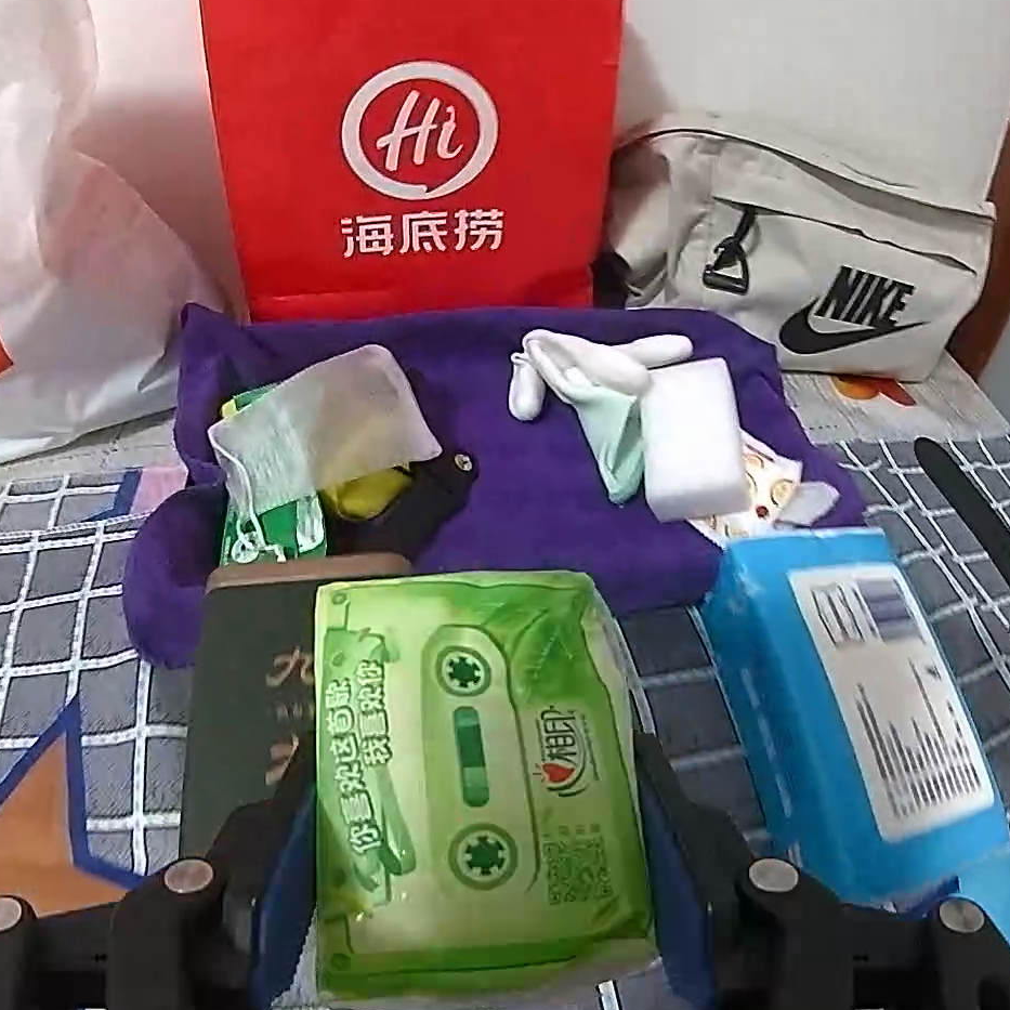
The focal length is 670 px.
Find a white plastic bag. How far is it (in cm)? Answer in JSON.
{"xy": [4, 294], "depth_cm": 24.7}
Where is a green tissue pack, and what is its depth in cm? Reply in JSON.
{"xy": [480, 847], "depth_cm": 9.7}
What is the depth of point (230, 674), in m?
0.21
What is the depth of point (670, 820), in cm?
9.0
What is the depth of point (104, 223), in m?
0.27
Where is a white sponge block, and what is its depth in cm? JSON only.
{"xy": [691, 421], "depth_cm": 32.0}
